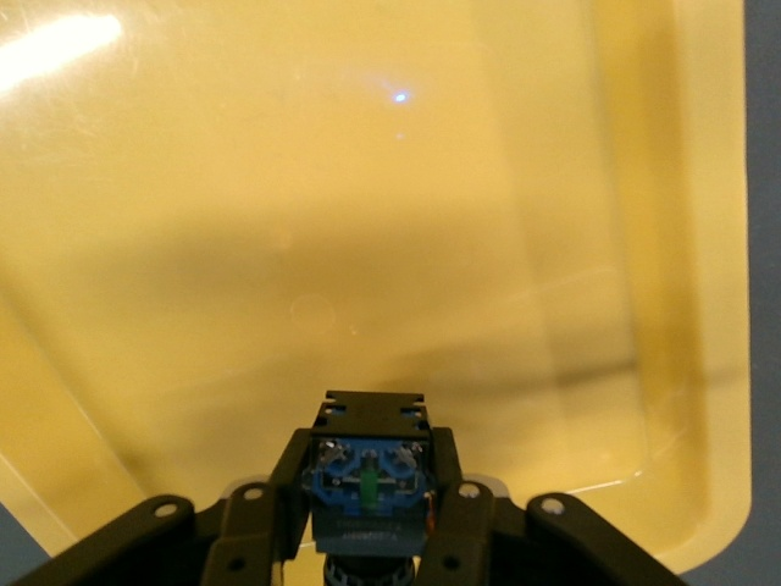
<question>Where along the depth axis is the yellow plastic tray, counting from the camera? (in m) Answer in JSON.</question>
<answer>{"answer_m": 0.154}</answer>
